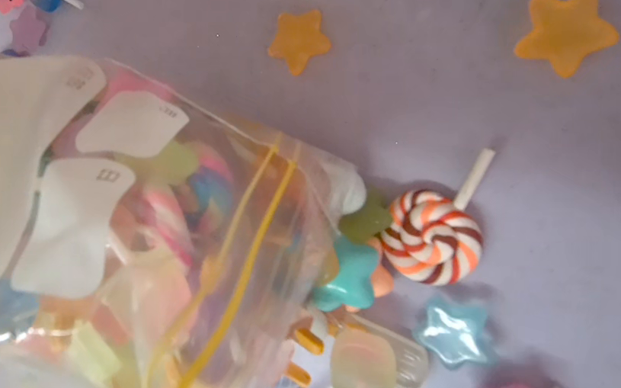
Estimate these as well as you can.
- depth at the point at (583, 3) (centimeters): 16.5
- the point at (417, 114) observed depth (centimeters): 18.1
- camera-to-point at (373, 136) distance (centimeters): 18.5
